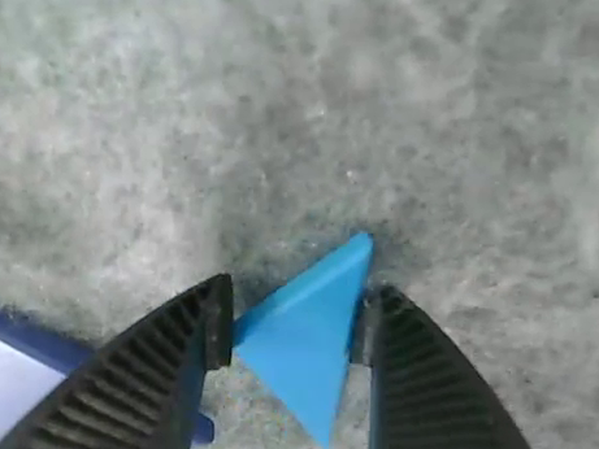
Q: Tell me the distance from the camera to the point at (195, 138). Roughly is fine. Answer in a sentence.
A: The estimated depth of the point at (195, 138) from the camera is 4 inches.
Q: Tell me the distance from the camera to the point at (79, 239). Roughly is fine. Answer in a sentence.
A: The estimated depth of the point at (79, 239) from the camera is 4 inches.
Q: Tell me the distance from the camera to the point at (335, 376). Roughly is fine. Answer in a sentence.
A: The estimated depth of the point at (335, 376) from the camera is 5 inches.
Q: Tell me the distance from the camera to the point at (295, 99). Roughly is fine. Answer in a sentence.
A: The estimated depth of the point at (295, 99) from the camera is 4 inches.
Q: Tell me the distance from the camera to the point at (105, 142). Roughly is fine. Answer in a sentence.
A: The estimated depth of the point at (105, 142) from the camera is 4 inches.
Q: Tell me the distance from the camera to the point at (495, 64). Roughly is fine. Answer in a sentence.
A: The estimated depth of the point at (495, 64) from the camera is 4 inches.
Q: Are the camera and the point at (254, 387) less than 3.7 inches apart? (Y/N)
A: N
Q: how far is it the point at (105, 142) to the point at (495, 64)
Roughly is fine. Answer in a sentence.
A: Measured point to point, the point at (105, 142) and the point at (495, 64) are 3 inches apart.
